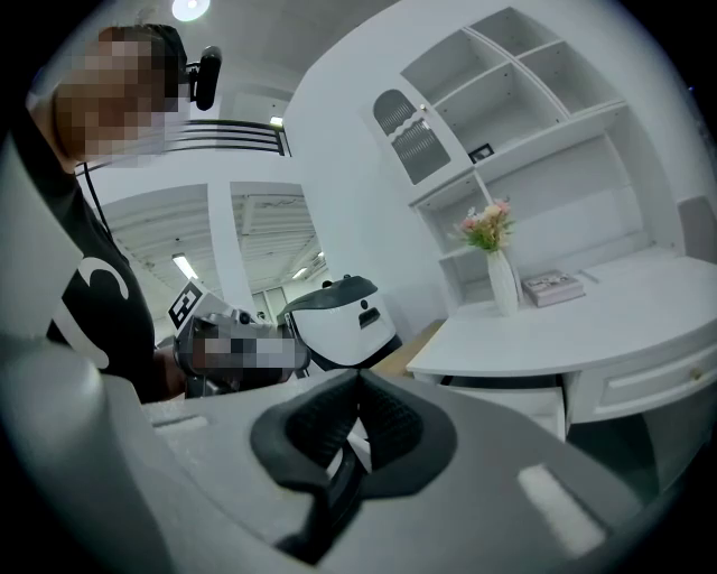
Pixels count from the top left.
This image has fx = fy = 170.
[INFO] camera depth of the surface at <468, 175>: 497 mm
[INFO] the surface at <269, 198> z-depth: 2181 mm
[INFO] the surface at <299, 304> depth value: 893 mm
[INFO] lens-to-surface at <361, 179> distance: 1196 mm
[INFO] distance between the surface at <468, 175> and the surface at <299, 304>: 977 mm
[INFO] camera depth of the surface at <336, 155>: 1313 mm
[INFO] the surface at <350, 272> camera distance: 1538 mm
